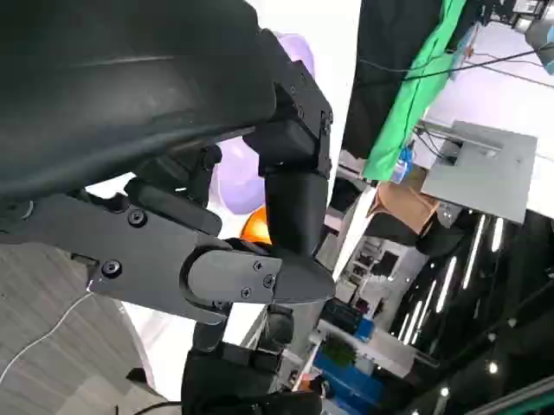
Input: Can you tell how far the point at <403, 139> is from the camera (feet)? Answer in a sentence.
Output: Seen from the camera, the point at <403, 139> lies at a depth of 3.1 ft.
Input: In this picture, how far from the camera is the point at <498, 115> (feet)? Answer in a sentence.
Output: From where the picture was taken, the point at <498, 115> is about 6.4 ft away.
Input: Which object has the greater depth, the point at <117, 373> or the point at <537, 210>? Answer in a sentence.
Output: Ranking the point at <117, 373> and the point at <537, 210> by depth, the farther comes out as the point at <537, 210>.
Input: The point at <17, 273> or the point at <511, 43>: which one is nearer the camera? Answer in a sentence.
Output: Between the point at <17, 273> and the point at <511, 43>, the one more in the foreground is the point at <17, 273>.
